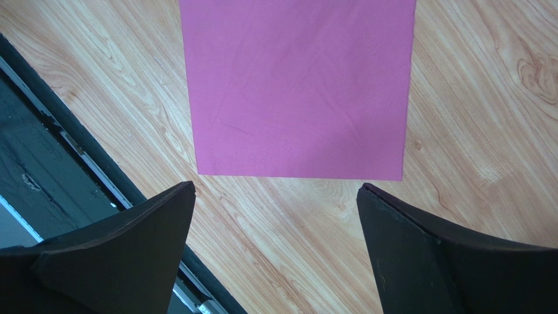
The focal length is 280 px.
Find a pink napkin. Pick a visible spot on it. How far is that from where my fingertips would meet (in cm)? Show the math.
Where the fingertips would meet: at (274, 188), depth ≈ 14.9 cm
Pink napkin: at (299, 62), depth ≈ 25.0 cm
Forward = object depth - fingertip depth = 25.0 - 14.9 = 10.1 cm
Right of the fingertips ≈ 2.2 cm
Down from the fingertips ≈ -10.0 cm
Straight-line distance = √(forward² + right² + down²) = √(10.1² + 2.2² + (-10.0)²) = 14.4 cm
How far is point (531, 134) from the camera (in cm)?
23.2
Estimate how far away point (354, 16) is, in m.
0.233
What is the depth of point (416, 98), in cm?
24.1
